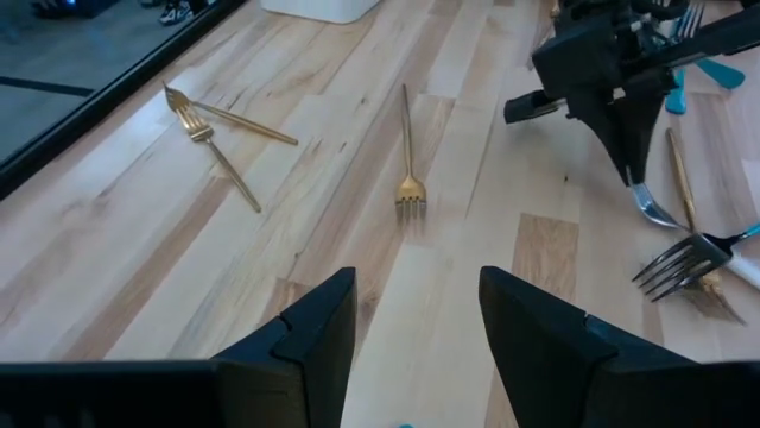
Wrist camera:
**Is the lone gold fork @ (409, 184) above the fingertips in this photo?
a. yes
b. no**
a

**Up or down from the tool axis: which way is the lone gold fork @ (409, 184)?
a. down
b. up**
a

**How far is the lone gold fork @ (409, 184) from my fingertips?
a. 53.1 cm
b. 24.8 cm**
b

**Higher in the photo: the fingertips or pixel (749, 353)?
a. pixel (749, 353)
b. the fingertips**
b

